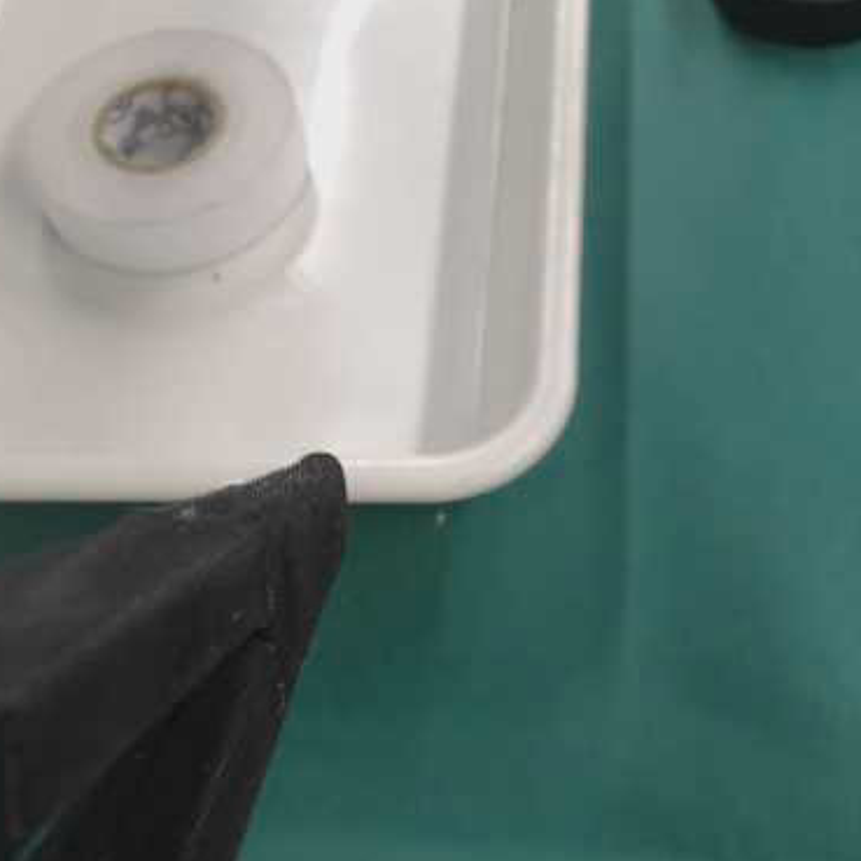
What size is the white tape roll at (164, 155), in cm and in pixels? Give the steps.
Physical size ≈ 7.3 cm
Edge pixels: (38, 196), (297, 109)
Size in the image = √((297 − 38)² + (196 − 109)²) = 273 px
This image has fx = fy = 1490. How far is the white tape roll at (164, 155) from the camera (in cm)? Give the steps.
Depth = focal length × physical size / size in the image = 1490 × 7.3 / 273 = 39.8 cm
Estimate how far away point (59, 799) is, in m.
0.10
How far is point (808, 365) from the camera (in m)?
0.39
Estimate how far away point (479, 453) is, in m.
0.33
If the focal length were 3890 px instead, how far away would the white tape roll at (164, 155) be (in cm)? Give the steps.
Depth = focal length × physical size / size in the image = 3890 × 7.3 / 273 = 104.0 cm
